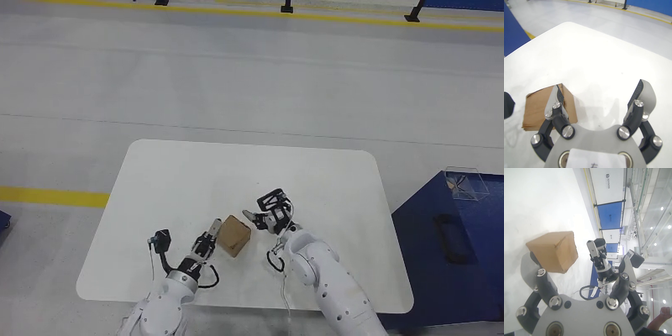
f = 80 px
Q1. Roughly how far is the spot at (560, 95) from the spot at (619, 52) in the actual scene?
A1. 0.319 m

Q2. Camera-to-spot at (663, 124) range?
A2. 0.181 m

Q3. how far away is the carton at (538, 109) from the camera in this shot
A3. 0.152 m

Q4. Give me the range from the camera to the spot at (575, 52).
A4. 0.347 m

